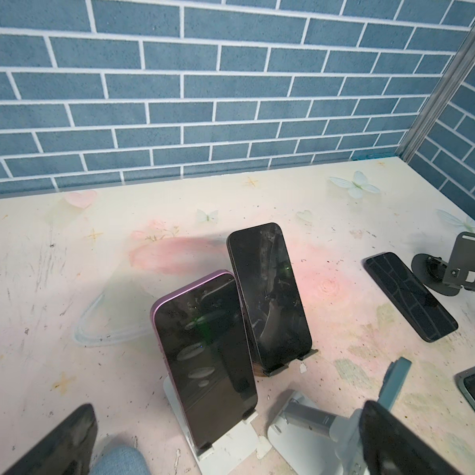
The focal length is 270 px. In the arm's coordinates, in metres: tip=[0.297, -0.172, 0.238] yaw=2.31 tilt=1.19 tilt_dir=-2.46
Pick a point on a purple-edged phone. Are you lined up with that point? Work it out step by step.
Purple-edged phone: at (205, 357)
Spot straight below the gripper: below the picture
Offset right in the picture ≈ 0.001 m
Offset up in the picture ≈ 0.063 m
Picture right, in the arm's axes = (cos(yaw), sin(yaw)) = (cos(2.31), sin(2.31)) = (-0.674, 0.739)
Picture up, in the arm's axes = (-sin(yaw), cos(yaw)) = (-0.739, -0.674)
Move = offset right × picture right + offset up × picture up = 0.001 × (-0.674, 0.739) + 0.063 × (-0.739, -0.674) = (-0.047, -0.042) m
New position = tip + move = (0.297, -0.172) + (-0.047, -0.042) = (0.250, -0.214) m
Length of the move = √((-0.047)² + (-0.042)²) = 0.063 m
Lined up (within 0.02 m)? 0.063 ≥ 0.02, so no
